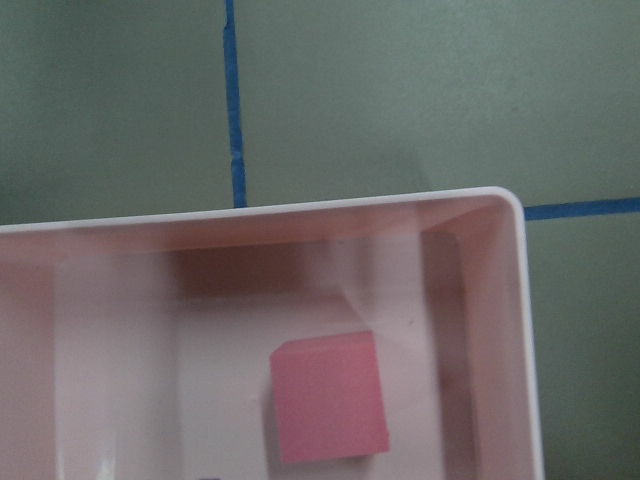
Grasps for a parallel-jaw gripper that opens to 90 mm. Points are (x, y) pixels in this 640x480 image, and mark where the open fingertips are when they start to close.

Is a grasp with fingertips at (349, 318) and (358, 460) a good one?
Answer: Yes

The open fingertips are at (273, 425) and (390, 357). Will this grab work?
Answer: Yes

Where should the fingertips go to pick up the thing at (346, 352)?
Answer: [[267, 398], [398, 382]]

